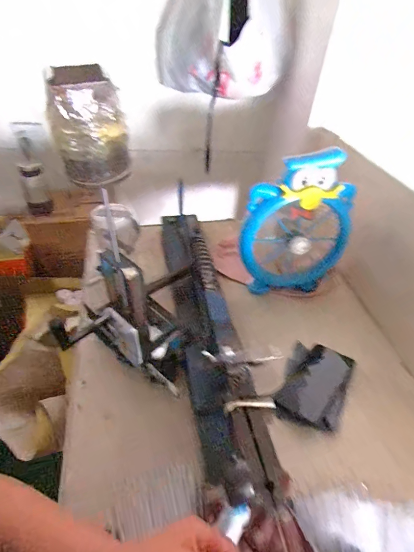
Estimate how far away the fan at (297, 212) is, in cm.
66.4
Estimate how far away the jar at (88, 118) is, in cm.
27.7
